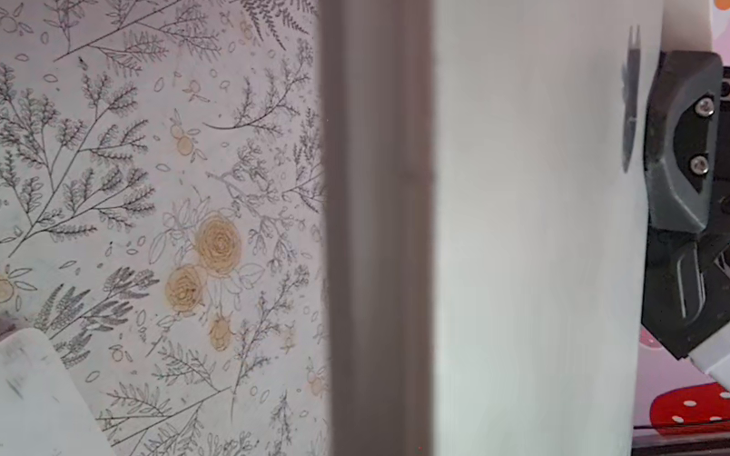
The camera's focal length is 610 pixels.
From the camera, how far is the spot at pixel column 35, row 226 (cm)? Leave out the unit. 35.3
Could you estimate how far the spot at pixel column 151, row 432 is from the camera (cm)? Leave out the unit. 39.1
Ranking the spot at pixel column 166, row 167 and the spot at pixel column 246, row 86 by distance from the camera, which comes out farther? spot at pixel column 246, row 86
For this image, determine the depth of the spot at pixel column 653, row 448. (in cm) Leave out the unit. 74.4
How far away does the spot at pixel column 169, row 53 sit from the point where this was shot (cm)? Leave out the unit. 43.5
